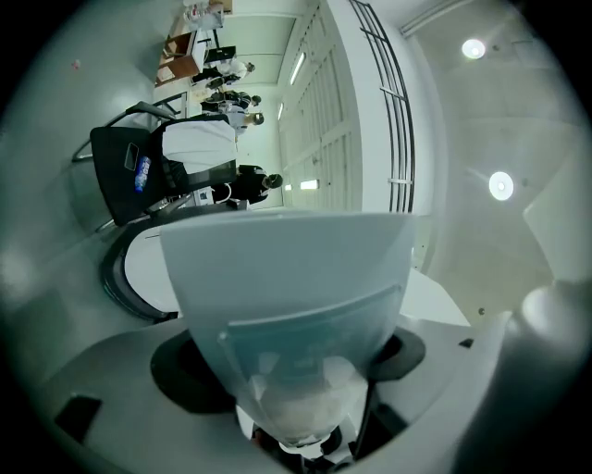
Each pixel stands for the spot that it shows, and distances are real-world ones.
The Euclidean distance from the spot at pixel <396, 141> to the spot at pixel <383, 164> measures 1.6 feet.
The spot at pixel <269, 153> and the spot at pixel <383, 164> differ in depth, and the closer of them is the spot at pixel <383, 164>.
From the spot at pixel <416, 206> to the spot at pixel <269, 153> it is 12.6 feet.
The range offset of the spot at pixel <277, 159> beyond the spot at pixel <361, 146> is 7.4 feet.
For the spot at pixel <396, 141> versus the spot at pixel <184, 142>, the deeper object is the spot at pixel <396, 141>.
